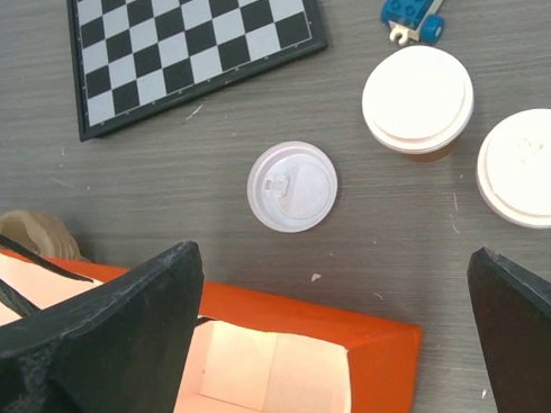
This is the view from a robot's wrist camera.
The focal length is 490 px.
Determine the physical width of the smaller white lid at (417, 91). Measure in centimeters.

About 8.6 centimetres.

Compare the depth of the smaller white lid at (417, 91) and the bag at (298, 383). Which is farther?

The bag.

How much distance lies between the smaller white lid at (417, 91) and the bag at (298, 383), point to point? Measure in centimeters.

About 29.1 centimetres.

